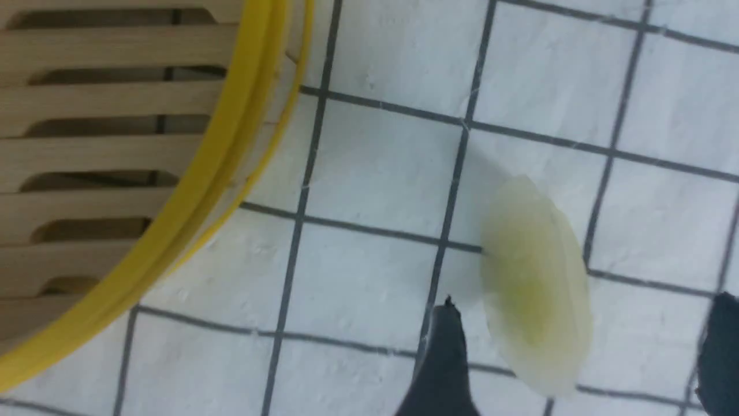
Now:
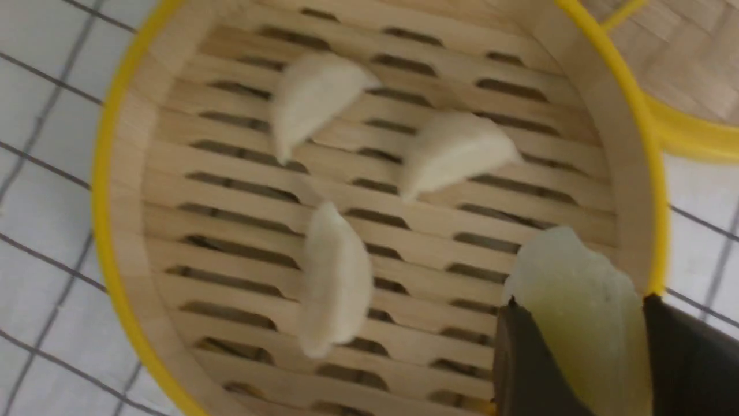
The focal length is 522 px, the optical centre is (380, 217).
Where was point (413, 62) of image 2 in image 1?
out of view
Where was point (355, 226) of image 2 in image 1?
out of view
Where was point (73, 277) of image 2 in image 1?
out of view
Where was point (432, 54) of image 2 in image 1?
out of view
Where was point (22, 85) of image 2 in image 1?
out of view
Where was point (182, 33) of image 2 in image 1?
out of view
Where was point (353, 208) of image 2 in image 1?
out of view
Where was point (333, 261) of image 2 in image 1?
out of view
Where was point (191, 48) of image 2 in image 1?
out of view
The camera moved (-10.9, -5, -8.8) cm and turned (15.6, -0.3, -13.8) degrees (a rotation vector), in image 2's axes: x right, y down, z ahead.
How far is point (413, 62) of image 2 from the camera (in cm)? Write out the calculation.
In image 1: out of view, so can't triangulate
Depth ≈ 24.8 cm
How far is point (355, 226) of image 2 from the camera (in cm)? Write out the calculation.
In image 1: out of view, so can't triangulate
Depth ≈ 23.8 cm
